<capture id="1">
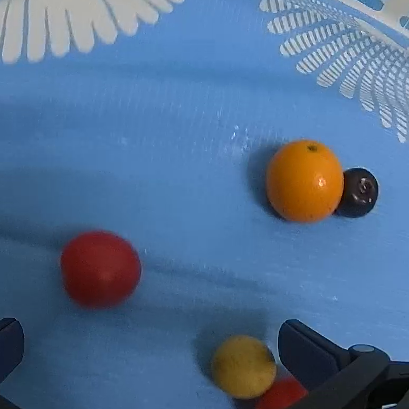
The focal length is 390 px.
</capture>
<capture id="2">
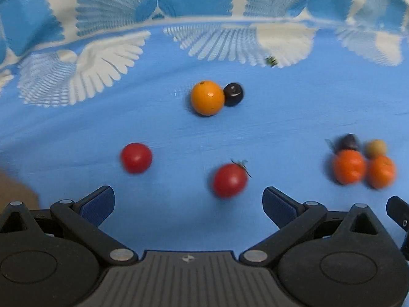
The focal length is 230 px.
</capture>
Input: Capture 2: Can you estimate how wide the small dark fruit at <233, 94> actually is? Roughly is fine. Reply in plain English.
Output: Approximately 24 mm.
